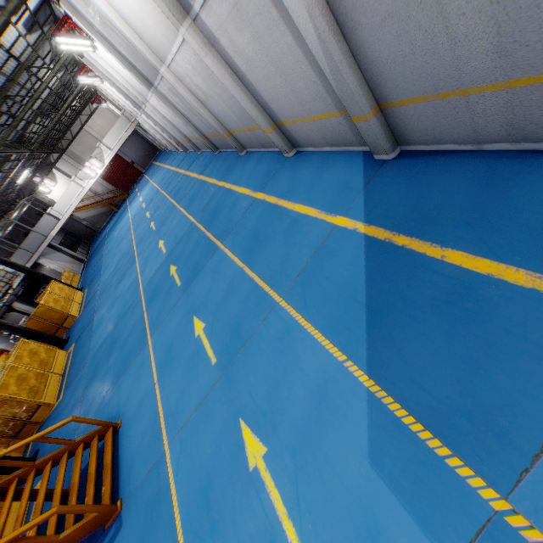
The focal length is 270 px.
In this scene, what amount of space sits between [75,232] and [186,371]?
39927 mm

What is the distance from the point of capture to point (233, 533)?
382 centimetres

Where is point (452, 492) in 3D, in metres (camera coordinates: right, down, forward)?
(1.73, 2.11, 2.59)

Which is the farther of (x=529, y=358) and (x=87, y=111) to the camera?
(x=87, y=111)

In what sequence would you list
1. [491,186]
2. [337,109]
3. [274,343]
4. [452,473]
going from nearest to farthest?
[452,473] < [491,186] < [274,343] < [337,109]

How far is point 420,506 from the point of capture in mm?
2693

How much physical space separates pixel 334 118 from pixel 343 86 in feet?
4.38

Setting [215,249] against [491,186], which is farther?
[215,249]

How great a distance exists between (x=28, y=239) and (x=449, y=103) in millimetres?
33232

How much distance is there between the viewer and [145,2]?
691 cm

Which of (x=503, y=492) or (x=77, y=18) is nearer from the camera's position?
(x=503, y=492)

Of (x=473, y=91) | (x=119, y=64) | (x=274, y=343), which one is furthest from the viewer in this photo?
(x=119, y=64)

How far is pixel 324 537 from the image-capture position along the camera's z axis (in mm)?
3090

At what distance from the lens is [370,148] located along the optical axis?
18.3 feet

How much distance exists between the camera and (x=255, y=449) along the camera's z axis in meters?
4.25

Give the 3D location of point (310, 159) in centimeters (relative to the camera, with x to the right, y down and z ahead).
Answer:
(112, -320, 772)

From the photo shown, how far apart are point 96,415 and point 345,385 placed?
890 centimetres

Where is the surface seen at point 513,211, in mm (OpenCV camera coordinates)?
(3091, -763, 3465)

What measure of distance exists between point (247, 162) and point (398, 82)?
779 centimetres

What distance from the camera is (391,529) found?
2.75 metres

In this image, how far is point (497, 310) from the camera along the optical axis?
3.06m

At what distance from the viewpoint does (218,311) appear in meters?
6.97

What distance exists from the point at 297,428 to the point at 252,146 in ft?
33.5
